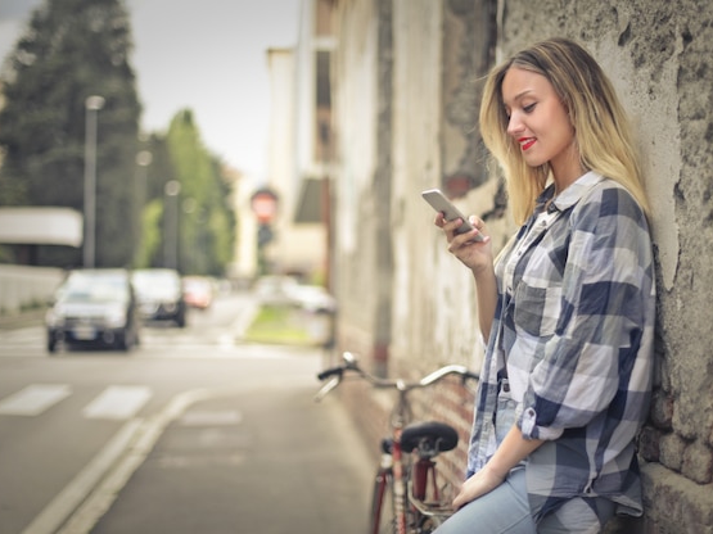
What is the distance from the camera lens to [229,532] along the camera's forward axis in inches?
235

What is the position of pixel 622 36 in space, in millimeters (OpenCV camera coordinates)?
(784, -680, 2892)

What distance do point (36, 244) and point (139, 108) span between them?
14.9m

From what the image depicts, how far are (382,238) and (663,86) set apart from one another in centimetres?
694

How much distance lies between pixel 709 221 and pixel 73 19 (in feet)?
91.6

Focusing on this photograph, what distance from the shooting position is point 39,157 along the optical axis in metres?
25.0

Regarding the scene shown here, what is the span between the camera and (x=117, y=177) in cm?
4053

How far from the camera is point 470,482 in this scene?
233cm

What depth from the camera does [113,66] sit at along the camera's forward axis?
3349 centimetres

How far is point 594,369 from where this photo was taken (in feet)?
7.03

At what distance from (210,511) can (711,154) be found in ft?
16.1

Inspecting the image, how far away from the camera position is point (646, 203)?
252cm

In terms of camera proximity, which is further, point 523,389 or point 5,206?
point 5,206

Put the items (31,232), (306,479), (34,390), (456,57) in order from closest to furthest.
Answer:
(456,57), (306,479), (34,390), (31,232)

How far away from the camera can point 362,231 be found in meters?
11.0

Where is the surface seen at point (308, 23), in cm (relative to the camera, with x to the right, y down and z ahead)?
(-89, -454, 1832)

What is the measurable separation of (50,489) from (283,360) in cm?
1259

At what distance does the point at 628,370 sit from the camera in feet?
7.50

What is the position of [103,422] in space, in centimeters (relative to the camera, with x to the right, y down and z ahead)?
(-274, 169, 1066)

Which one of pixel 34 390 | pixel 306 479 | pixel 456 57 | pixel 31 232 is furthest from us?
pixel 31 232

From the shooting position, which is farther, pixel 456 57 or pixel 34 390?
pixel 34 390

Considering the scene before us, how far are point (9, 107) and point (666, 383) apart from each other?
15308mm
